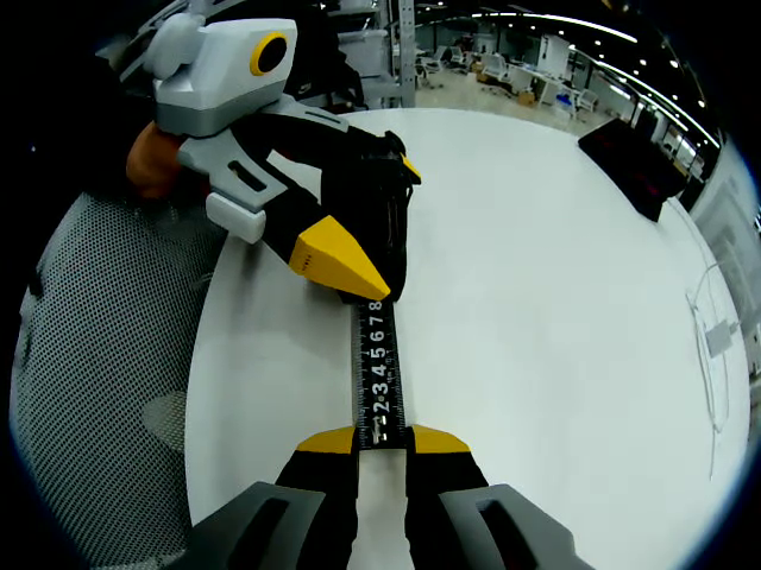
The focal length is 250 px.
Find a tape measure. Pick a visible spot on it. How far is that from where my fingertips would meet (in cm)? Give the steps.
Where the fingertips would meet: pixel (390, 416), depth ≈ 12.5 cm
Tape measure: pixel (376, 355), depth ≈ 12.4 cm
Forward = object depth - fingertip depth = 12.4 - 12.5 = -0.1 cm
Right of the fingertips ≈ -0.8 cm
Down from the fingertips ≈ -3.5 cm
Distance = sqrt(forward^2 + right^2 + down^2) = sqrt((-0.1)^2 + (-0.8)^2 + (-3.5)^2) = 3.6 cm
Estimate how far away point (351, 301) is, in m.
0.159
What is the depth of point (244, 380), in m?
0.141
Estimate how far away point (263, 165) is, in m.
0.109
